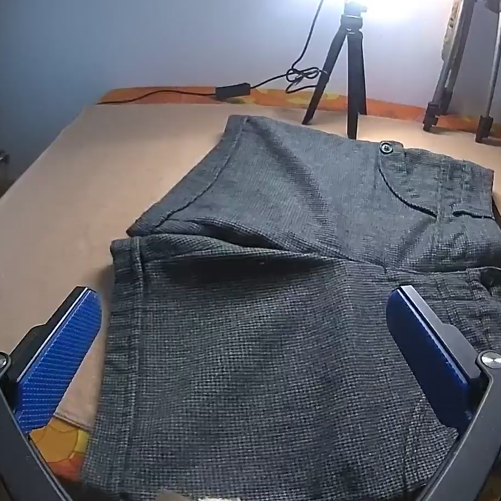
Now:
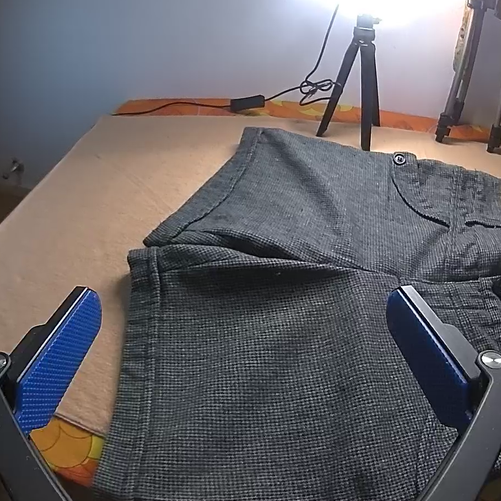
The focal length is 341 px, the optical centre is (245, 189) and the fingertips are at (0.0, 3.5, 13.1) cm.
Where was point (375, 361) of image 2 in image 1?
[360, 353]
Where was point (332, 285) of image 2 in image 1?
[317, 275]
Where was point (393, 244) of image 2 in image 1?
[378, 234]
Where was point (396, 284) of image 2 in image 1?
[383, 275]
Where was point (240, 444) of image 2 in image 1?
[225, 436]
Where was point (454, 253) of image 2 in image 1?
[441, 243]
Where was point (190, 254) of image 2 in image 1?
[173, 244]
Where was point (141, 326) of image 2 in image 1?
[125, 318]
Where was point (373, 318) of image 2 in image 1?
[359, 309]
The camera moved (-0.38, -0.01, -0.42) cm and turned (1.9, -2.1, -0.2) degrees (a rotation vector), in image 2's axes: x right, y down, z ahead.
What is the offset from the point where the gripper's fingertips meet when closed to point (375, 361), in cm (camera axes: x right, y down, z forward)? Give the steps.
Match in image 1: (360, 353)
Lens distortion: too large to triangulate
Estimated depth ≈ 21.8 cm
Right of the camera ≈ 9.7 cm
Down from the camera ≈ 12.9 cm
From the fingertips = (right, down, depth) − fingertips = (9.7, 12.9, 21.8) − (0.0, 3.5, 13.1) = (9.7, 9.4, 8.7) cm
If I closed now, would that point be between the fingertips? no
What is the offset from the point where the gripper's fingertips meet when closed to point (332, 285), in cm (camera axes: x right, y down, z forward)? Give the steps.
Match in image 1: (317, 275)
Lens distortion: small
With the camera's turn undone = (317, 275) rotated by (-1.9, 2.1, 0.2) degrees = (331, 288)
Disparity in y = 288 − 285 = 3 px, too small to triangulate
Estimated depth ≈ 28.0 cm
Right of the camera ≈ 7.6 cm
Down from the camera ≈ 8.3 cm
From the fingertips = (right, down, depth) − fingertips = (7.6, 8.3, 28.0) − (0.0, 3.5, 13.1) = (7.6, 4.8, 14.9) cm
If I closed now, would that point be between the fingertips? no
